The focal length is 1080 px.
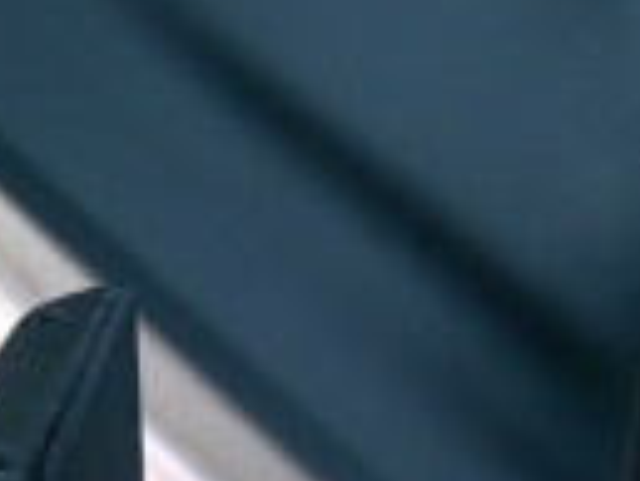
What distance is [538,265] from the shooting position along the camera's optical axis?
219 mm

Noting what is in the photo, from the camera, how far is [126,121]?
0.24m

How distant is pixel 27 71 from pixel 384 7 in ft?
0.26

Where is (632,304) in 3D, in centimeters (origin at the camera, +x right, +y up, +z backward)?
(6.2, -1.3, -21.5)

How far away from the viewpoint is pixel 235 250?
224 mm

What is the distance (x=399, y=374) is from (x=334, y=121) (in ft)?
0.19

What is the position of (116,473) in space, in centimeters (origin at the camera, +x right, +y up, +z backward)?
(-1.8, -2.1, -9.4)

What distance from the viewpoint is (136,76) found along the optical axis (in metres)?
0.24

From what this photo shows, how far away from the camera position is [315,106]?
0.23 meters

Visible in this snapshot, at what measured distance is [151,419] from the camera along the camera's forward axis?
0.21 meters

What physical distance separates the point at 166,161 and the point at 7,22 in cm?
5.2

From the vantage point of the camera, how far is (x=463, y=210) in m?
0.22

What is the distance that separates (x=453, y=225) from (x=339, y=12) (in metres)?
0.06

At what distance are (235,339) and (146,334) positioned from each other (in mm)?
19

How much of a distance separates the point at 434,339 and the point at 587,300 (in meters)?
0.03

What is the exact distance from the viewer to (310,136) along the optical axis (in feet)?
0.76

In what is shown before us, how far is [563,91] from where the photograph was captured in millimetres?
232

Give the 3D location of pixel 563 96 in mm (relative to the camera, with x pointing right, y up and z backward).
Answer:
(51, 30, -232)
